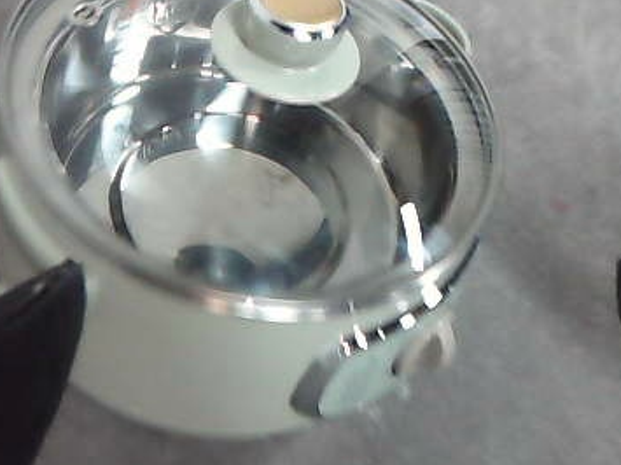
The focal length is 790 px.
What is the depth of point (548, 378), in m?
0.48
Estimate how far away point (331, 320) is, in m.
0.32
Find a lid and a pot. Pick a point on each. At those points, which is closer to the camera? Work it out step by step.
Lid: pixel (132, 69), depth ≈ 42.7 cm
Pot: pixel (167, 357), depth ≈ 32.9 cm
Compare the depths: 32.9 < 42.7
Closer to the camera: pot
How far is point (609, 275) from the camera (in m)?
0.55
